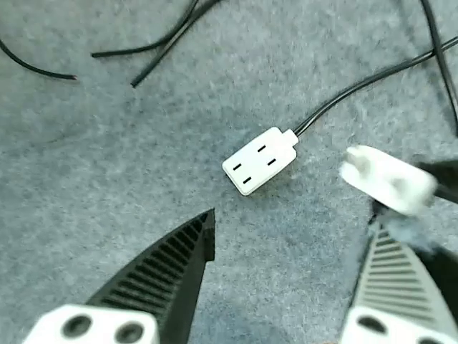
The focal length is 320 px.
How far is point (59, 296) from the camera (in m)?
0.276
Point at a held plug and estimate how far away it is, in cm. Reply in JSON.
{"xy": [386, 180], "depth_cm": 10.3}
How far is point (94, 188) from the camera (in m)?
0.265
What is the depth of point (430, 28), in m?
0.221
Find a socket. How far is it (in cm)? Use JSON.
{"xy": [259, 160], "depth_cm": 22.9}
